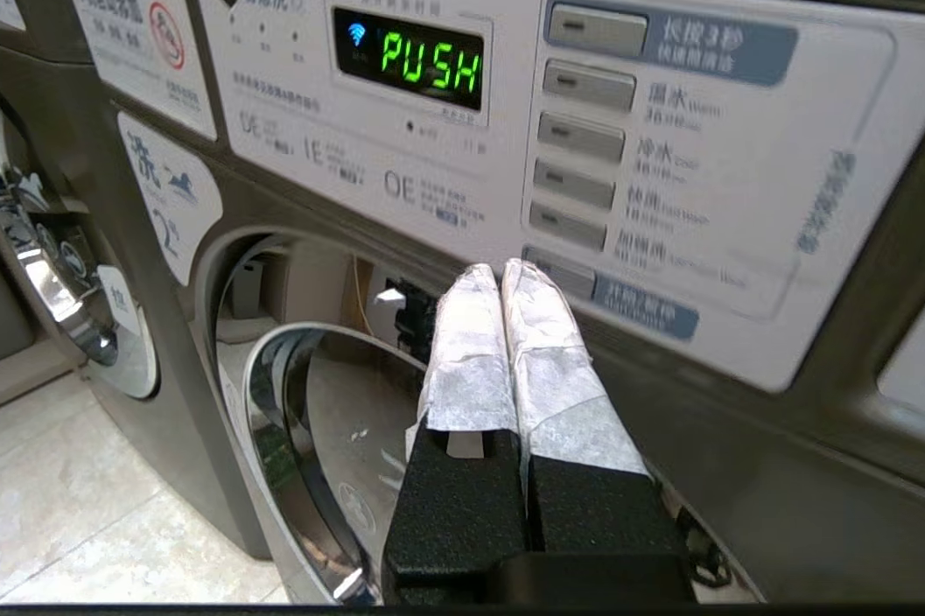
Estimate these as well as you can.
<question>Give me the width of the panel display located at <413, 57>, please. Reply in plain English.</question>
<answer>Side to side, the width of the panel display located at <413, 57> is about 2.3cm.</answer>
